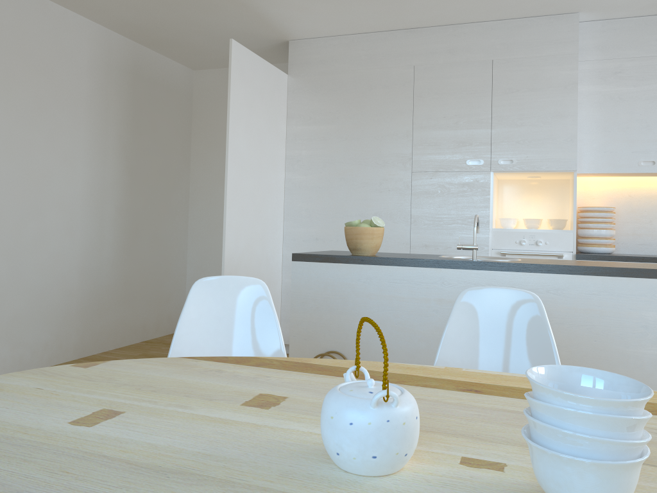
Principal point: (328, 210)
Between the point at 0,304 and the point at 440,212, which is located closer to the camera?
the point at 0,304

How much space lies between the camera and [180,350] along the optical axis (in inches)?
74.3

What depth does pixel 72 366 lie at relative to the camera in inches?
53.7

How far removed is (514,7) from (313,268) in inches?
101

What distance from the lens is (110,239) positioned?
4816 millimetres

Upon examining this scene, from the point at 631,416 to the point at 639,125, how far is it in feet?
13.3

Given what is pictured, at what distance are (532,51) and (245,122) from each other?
7.20ft

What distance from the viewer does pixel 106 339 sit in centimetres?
478

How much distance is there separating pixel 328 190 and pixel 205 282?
2815 millimetres

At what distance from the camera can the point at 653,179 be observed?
4436mm

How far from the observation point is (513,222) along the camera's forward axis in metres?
4.48

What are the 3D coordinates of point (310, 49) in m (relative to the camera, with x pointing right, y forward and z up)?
(-0.16, 4.84, 1.38)

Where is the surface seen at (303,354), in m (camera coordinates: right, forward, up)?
(-0.12, 2.82, -0.71)

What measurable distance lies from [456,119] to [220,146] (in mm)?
2524

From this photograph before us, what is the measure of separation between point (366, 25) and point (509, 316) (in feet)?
10.6

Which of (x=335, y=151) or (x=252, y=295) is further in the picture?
(x=335, y=151)

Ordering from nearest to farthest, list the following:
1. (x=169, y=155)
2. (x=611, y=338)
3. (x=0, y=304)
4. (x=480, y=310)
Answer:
(x=480, y=310) < (x=611, y=338) < (x=0, y=304) < (x=169, y=155)

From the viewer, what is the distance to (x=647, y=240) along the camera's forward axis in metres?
4.43

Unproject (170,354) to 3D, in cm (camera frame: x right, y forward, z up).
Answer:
(-52, 187, -47)

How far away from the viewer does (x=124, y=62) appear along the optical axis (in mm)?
4940

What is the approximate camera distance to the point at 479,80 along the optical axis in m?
4.35

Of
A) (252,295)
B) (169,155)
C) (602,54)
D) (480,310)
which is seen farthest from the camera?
(169,155)

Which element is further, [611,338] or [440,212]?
[440,212]
